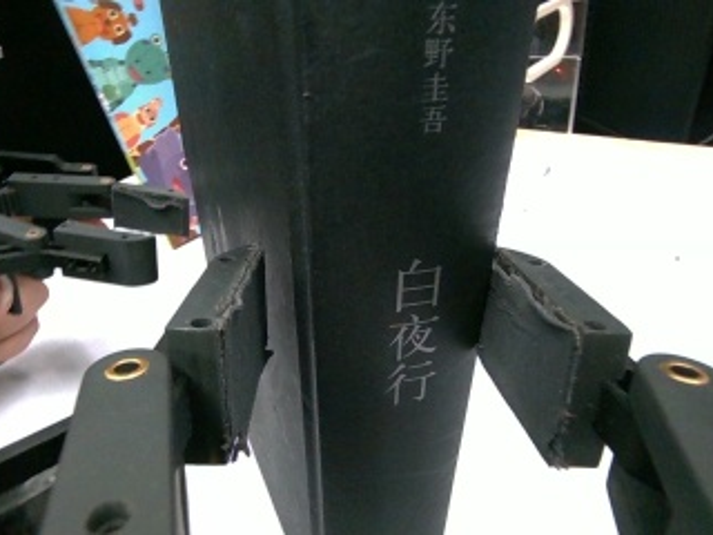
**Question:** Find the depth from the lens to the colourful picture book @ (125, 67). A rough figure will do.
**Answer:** 13 inches

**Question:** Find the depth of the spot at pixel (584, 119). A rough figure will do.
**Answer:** 77 inches

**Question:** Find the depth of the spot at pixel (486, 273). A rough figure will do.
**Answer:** 4 inches

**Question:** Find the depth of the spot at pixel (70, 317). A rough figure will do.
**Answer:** 13 inches

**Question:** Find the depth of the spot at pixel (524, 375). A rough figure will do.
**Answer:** 3 inches

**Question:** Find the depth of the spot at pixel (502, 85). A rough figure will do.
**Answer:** 3 inches

